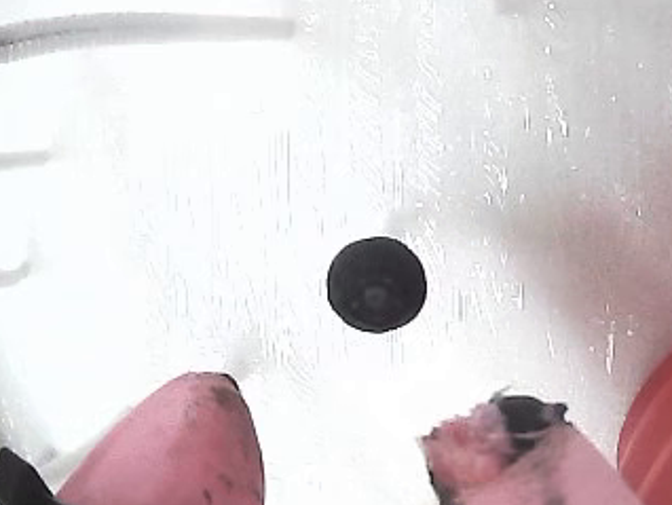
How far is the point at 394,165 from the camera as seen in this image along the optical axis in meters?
0.152

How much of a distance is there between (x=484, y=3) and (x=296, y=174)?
0.171ft

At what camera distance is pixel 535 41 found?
0.487ft

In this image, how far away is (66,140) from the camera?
6.01 inches

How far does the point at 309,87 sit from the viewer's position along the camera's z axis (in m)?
0.152

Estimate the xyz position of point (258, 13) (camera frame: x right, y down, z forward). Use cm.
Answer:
(-1.6, -4.9, 15.2)

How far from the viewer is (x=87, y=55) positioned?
152 mm

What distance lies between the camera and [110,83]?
0.501 feet

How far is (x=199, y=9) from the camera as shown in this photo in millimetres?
152

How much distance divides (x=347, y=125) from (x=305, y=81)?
1.3cm

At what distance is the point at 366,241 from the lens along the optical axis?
0.152 m

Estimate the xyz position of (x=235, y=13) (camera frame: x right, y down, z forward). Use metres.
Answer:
(-0.020, -0.049, 0.152)

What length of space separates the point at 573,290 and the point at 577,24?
0.054 meters

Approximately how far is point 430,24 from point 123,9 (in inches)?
2.45
